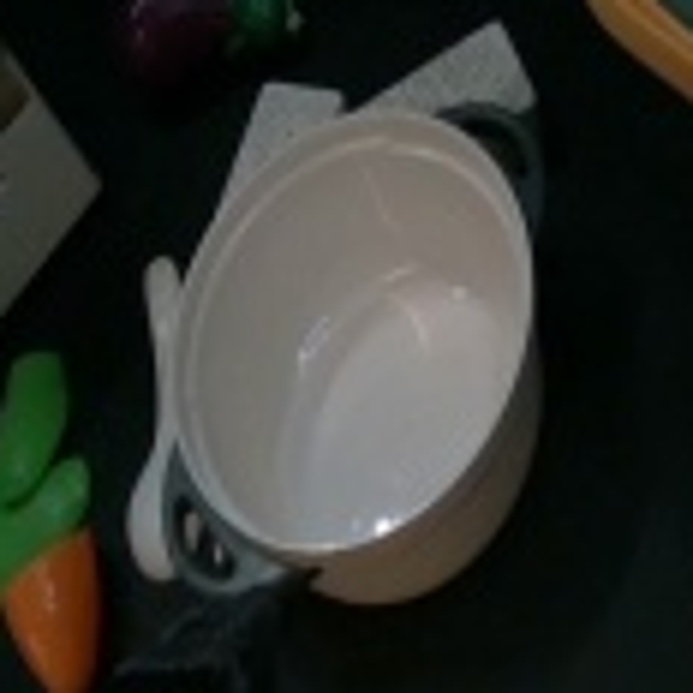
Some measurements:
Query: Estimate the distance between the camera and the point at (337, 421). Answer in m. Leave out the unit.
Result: 0.347
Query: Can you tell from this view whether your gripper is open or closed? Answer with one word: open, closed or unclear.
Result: Unclear
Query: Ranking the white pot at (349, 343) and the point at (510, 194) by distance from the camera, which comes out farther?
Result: white pot at (349, 343)
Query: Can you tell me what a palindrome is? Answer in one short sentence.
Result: A palindrome is a word or phrase that reads the same forwards and backwards.
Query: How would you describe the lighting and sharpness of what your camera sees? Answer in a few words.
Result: Dim and rather blurry.
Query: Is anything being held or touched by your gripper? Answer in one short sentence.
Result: I can't tell for sure, because no gripper fingers are clearly visible in the photo.
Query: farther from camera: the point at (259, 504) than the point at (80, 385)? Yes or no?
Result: No
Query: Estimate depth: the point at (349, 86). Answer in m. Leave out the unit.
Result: 0.413
